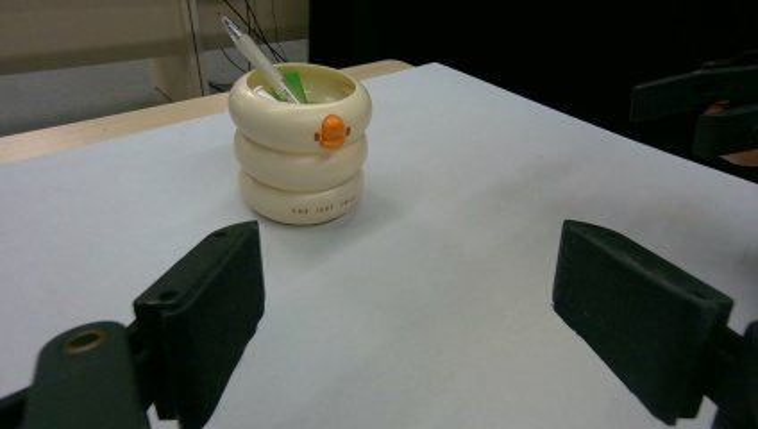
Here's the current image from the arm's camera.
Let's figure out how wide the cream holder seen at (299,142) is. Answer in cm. 9.5
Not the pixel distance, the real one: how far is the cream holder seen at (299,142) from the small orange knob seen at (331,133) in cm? 2.2
